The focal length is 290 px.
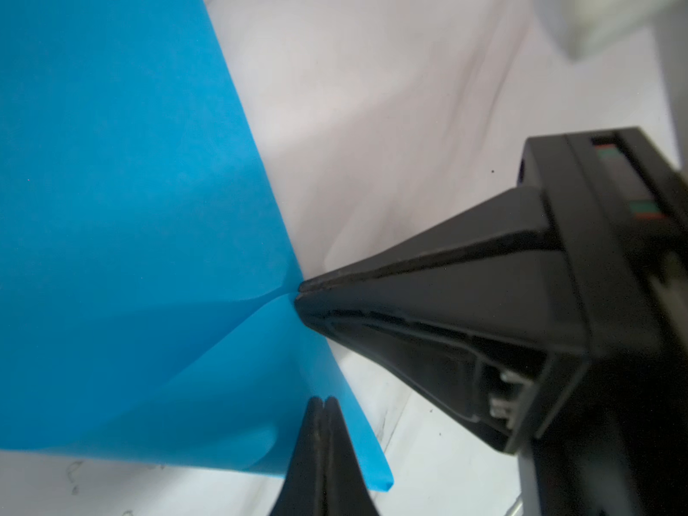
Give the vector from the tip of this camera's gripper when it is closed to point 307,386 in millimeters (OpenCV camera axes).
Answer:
(-6, -4, 13)

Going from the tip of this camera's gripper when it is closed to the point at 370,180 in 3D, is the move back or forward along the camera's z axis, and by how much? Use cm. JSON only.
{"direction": "forward", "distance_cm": 3.0}

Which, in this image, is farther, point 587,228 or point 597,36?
point 597,36

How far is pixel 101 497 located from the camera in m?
0.089

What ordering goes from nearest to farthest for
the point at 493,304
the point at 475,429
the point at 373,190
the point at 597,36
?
1. the point at 493,304
2. the point at 475,429
3. the point at 373,190
4. the point at 597,36

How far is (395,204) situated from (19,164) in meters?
0.126

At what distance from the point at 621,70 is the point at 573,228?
239mm

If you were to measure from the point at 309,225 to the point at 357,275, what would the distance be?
1.29 inches

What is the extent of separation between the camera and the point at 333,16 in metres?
0.109

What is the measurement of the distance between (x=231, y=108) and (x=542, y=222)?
97 millimetres

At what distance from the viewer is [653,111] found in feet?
0.811

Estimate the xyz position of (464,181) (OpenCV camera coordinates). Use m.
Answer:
(0.061, -0.037, 0.151)

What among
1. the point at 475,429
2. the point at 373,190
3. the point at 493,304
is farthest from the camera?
the point at 373,190

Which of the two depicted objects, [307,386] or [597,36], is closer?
[307,386]

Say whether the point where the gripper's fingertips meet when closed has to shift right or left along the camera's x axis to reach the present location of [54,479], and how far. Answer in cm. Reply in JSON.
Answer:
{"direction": "left", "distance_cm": 8.0}

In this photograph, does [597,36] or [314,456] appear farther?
[597,36]

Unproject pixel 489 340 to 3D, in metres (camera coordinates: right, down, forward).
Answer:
(0.032, 0.017, 0.066)

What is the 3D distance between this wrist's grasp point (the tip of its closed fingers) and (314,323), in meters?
0.030

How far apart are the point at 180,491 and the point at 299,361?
5.9cm

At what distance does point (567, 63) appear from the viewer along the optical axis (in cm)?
18.6

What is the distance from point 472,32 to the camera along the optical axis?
0.146m

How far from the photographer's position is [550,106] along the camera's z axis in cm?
18.1

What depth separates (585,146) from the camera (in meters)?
0.087

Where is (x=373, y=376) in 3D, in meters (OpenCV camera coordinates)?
(0.013, 0.052, 0.137)

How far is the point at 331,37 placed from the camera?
0.110m

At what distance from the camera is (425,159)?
138 millimetres

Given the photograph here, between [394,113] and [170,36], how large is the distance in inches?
3.44
